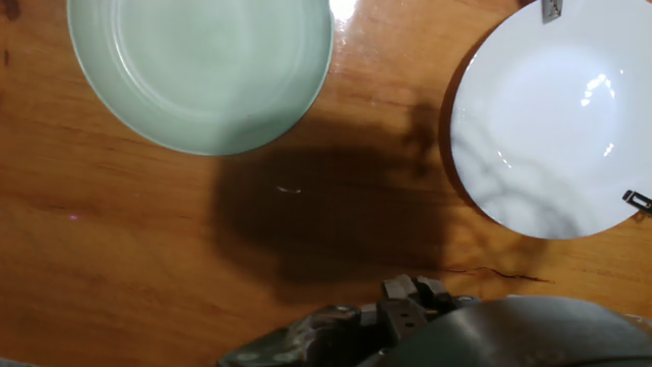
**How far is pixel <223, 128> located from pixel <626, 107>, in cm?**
34.8 centimeters

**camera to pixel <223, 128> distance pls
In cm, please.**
39.1 centimeters

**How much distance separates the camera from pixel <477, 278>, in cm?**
45.2 centimeters

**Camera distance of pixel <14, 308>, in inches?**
17.3 inches

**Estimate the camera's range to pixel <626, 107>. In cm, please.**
40.2 centimeters

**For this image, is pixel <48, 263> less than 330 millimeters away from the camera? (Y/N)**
N

